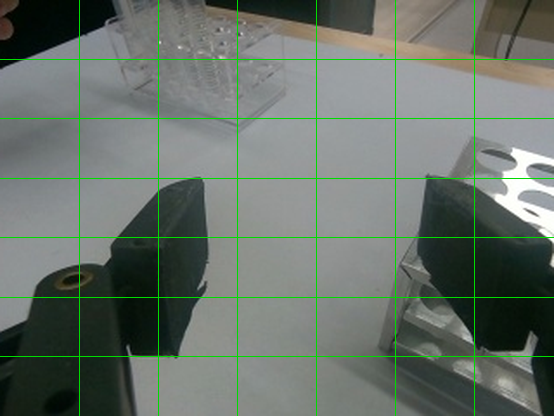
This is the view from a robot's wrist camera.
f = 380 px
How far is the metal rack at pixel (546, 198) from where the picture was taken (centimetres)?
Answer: 16.7 cm
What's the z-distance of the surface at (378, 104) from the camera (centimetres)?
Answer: 36.9 cm
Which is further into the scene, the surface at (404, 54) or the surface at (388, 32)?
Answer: The surface at (388, 32)
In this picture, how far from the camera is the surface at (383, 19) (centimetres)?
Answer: 238.7 cm
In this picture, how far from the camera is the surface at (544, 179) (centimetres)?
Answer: 18.0 cm
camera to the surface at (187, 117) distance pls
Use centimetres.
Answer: 37.2 cm
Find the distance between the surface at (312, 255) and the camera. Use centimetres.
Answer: 24.3 cm
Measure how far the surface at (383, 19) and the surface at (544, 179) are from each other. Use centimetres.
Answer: 256.9 cm
